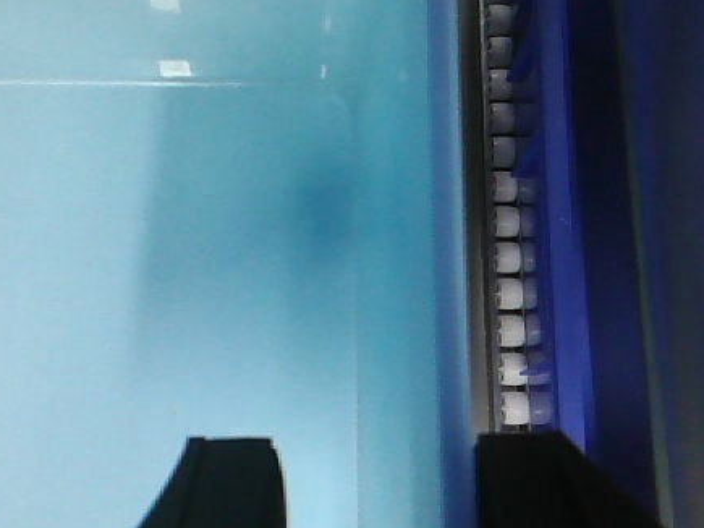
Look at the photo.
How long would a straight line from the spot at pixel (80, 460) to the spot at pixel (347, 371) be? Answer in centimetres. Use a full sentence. The real-world distance between the spot at pixel (80, 460) and the spot at pixel (347, 371) is approximately 7.3 centimeters.
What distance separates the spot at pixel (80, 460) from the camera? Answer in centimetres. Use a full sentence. The distance from the camera to the spot at pixel (80, 460) comes out to 19.2 centimeters.
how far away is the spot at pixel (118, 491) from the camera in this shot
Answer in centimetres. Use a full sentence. The distance from the camera to the spot at pixel (118, 491) comes out to 19.7 centimeters.
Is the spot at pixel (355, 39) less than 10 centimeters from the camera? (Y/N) N
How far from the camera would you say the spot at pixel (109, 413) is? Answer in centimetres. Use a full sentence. The camera sees the spot at pixel (109, 413) at a depth of 19.2 centimeters.
